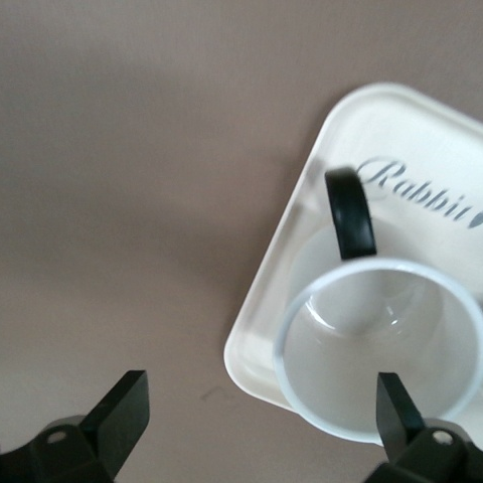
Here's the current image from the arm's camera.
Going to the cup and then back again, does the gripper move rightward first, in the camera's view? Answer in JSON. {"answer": "yes"}
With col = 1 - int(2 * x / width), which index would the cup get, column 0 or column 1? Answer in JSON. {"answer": "column 0"}
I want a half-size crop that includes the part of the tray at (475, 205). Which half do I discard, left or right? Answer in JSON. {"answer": "left"}
